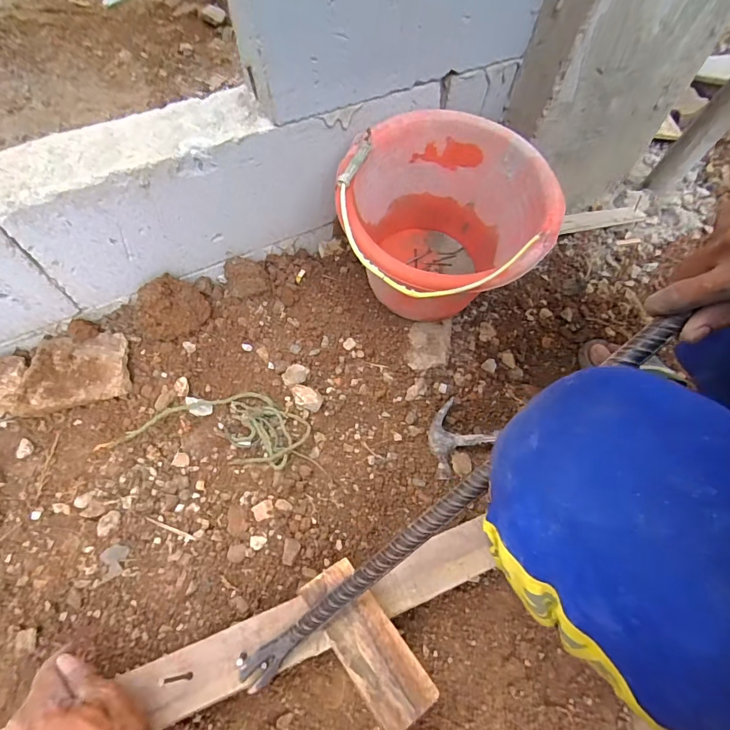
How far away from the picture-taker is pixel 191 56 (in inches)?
49.69

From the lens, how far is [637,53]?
0.619 meters

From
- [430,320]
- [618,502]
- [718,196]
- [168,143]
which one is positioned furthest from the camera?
[718,196]

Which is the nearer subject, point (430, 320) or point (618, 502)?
point (618, 502)

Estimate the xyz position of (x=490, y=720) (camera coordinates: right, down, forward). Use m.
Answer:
(0.128, 0.364, 0.430)

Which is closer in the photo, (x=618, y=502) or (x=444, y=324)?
(x=618, y=502)

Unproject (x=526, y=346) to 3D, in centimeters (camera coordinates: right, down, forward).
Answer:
(27.1, -3.0, 70.2)

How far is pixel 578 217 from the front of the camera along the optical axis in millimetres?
838

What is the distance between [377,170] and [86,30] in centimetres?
132.9

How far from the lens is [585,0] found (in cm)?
51.2

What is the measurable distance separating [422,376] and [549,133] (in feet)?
1.464

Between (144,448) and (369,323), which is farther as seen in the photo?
(369,323)

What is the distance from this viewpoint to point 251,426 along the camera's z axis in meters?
0.600

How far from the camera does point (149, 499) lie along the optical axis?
550mm

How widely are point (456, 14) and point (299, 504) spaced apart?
2.186 ft

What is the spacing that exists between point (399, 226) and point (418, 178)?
0.088 metres

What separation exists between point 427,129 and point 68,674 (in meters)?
0.741

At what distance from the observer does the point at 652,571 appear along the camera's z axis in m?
0.192

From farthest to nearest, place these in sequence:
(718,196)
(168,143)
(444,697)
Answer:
(718,196) → (168,143) → (444,697)

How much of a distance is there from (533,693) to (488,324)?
496mm

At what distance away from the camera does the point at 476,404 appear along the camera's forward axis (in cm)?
64.1

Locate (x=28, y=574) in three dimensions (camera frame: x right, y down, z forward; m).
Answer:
(-0.406, 0.253, 0.507)

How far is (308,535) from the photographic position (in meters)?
0.519
